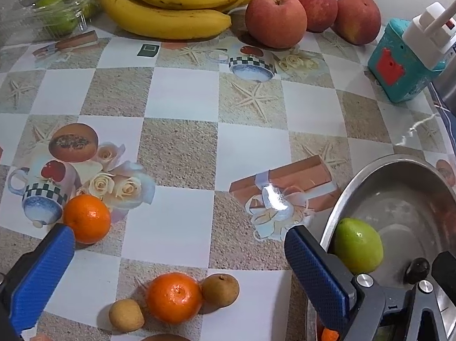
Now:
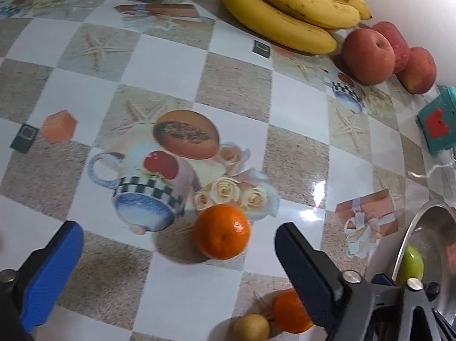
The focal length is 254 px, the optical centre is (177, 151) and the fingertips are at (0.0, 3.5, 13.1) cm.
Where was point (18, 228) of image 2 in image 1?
out of view
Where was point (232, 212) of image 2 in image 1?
[86, 200]
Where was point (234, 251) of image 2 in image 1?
[92, 235]
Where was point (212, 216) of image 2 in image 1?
[69, 205]
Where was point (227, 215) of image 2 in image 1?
[78, 202]
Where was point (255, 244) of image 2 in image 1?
[131, 231]
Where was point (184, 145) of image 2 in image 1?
[70, 152]
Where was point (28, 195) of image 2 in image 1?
out of view
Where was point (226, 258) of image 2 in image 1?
[92, 243]
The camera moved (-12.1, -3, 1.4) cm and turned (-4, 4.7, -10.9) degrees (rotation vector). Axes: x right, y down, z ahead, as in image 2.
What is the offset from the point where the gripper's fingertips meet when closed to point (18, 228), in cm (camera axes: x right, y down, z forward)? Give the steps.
Match in image 1: out of view, so can't triangulate
Estimated depth ~ 16.0 cm
Right of the camera ~ -12.2 cm
Down from the camera ~ 5.9 cm
From the fingertips = (right, down, depth) - fingertips = (-12.2, 5.9, 16.0) - (0.0, 3.5, 13.1) = (-12.2, 2.4, 2.9) cm
Would closing now pinch that exact spot? no
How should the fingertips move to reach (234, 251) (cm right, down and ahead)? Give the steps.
Match in image 1: (92, 235)
Lens distortion: too large to triangulate
Estimated depth ~ 15.0 cm
Right of the camera ~ 3.6 cm
Down from the camera ~ 6.4 cm
From the fingertips = (right, down, depth) - fingertips = (3.6, 6.4, 15.0) - (0.0, 3.5, 13.1) = (3.6, 2.9, 1.9) cm
Would closing now pinch that exact spot? no
